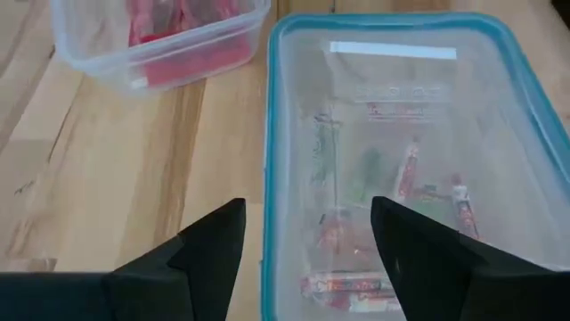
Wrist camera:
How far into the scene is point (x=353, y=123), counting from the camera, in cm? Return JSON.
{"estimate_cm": 26.8}
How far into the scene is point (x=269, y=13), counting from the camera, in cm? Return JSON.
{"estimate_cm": 34.6}
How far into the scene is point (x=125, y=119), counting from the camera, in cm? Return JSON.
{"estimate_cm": 27.7}
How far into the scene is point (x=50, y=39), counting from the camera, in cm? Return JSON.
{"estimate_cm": 33.2}
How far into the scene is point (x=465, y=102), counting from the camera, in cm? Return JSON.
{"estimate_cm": 27.7}
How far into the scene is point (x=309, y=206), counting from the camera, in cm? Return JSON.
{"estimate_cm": 23.1}
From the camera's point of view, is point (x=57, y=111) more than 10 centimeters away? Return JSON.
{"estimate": true}
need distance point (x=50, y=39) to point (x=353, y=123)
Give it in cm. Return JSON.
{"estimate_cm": 35.9}
